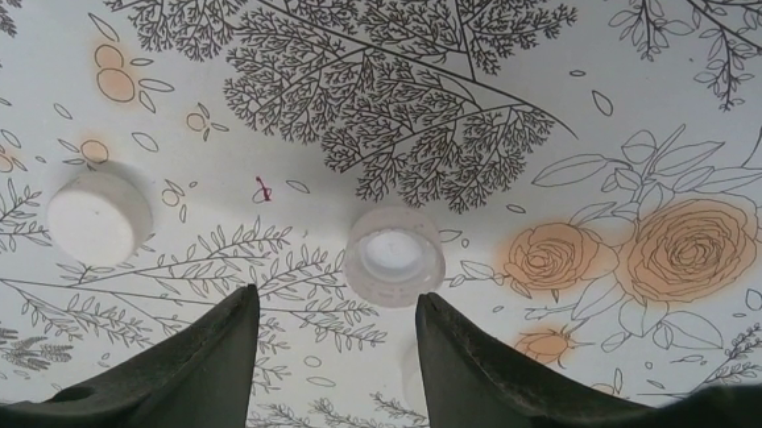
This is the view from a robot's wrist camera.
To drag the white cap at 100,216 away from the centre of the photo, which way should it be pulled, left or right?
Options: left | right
left
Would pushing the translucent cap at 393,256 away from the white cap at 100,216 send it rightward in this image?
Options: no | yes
yes
